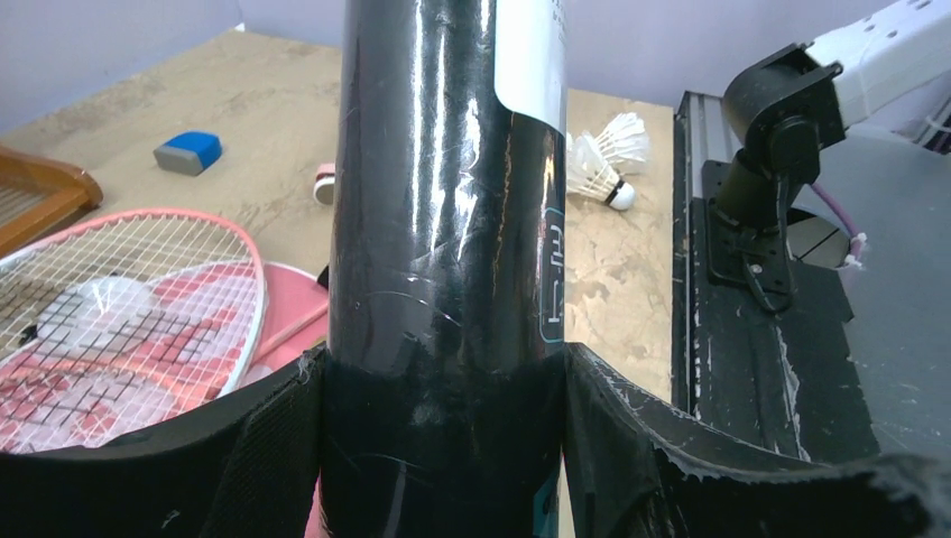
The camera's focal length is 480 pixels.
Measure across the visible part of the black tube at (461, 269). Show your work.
True span ≈ 5.8 cm
Endpoints: (331, 269), (562, 269)
Span in the image = 562 - 331 = 231 px
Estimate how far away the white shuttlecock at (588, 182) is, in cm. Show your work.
True span ≈ 4.2 cm
Endpoints: (575, 193), (610, 165)
Span in the image = √((610 - 575)² + (193 - 165)²) = 45 px
Depth = focal length × true span / span in the image = 480 × 4.2 / 45 = 44.8 cm
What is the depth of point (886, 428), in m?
0.311
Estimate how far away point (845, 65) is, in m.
0.338
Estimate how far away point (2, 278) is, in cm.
32.3
